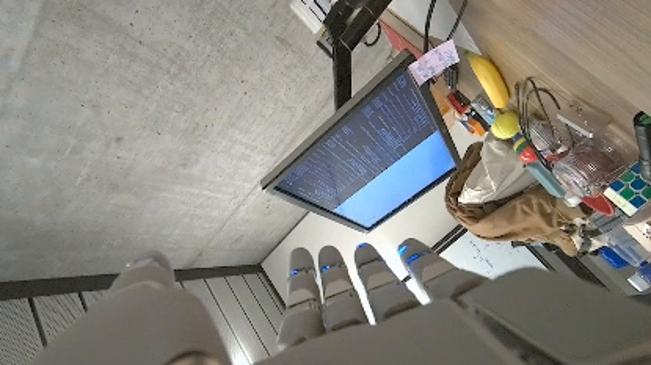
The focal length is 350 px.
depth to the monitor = 34.8 inches
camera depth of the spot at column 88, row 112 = 40.2 inches
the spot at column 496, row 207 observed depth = 49.7 inches
